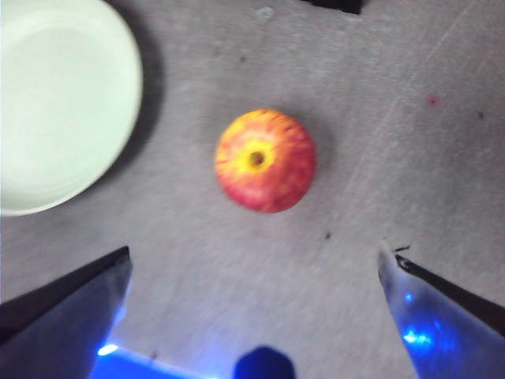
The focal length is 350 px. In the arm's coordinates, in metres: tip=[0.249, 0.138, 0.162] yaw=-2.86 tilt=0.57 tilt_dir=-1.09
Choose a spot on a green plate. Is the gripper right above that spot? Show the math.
Green plate: pixel (72, 66)
Where the gripper would land: (279, 257)
Error right in the image: about -0.188 m
Error up in the image: about 0.167 m
Image right, in the arm's axes = (cos(yaw), sin(yaw)) = (cos(-2.86), sin(-2.86)) = (-0.961, -0.278)
Image up, in the arm's axes = (-sin(yaw), cos(yaw)) = (0.278, -0.961)
Move = error right * image right + error up * image up = -0.188 * (-0.961, -0.278) + 0.167 * (0.278, -0.961) = (0.227, -0.108) m
Goal = tip + move = (0.249, 0.138) + (0.227, -0.108) = (0.476, 0.030) m
Distance to move = sqrt(0.227^2 + (-0.108)^2) = 0.251 m
Lined up (within 0.02 m)? 0.251 >= 0.02, so no
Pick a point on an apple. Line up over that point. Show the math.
Apple: pixel (265, 158)
Where the gripper would land: (279, 257)
Error right in the image: about -0.006 m
Error up in the image: about 0.063 m
Image right, in the arm's axes = (cos(yaw), sin(yaw)) = (cos(-2.86), sin(-2.86)) = (-0.961, -0.278)
Image up, in the arm's axes = (-sin(yaw), cos(yaw)) = (0.278, -0.961)
Move = error right * image right + error up * image up = -0.006 * (-0.961, -0.278) + 0.063 * (0.278, -0.961) = (0.023, -0.059) m
Goal = tip + move = (0.249, 0.138) + (0.023, -0.059) = (0.272, 0.079) m
Distance to move = sqrt(0.023^2 + (-0.059)^2) = 0.063 m
Lined up before moving (within 0.02 m)? 0.063 >= 0.02, so no
